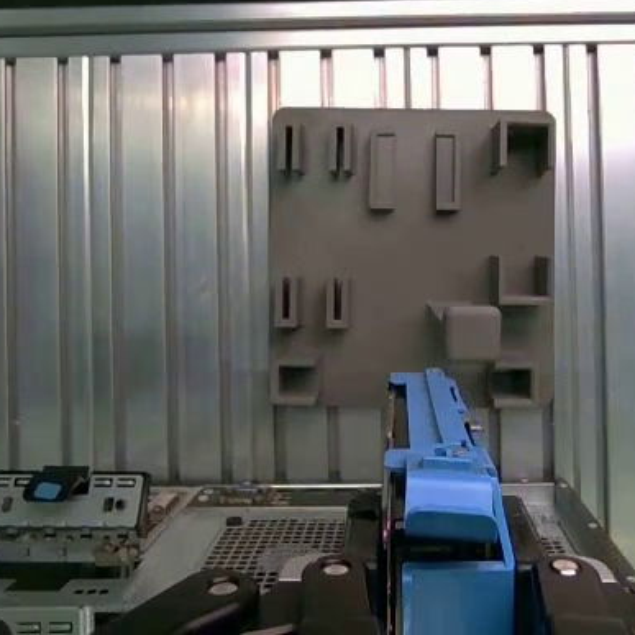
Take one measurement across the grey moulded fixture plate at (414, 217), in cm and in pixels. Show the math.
Actual size: about 19.9 cm
Edge pixels: (271, 257), (552, 257)
Size in the image = 552 - 271 = 281 px
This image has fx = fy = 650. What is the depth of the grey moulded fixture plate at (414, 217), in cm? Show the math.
Depth = focal length * actual size / size in the image = 650 * 19.9 / 281 = 46.0 cm
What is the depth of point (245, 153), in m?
0.481
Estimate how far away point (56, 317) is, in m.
0.479
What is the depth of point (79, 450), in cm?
47.8
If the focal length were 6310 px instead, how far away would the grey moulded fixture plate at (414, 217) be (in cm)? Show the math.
Depth = focal length * actual size / size in the image = 6310 * 19.9 / 281 = 446.9 cm
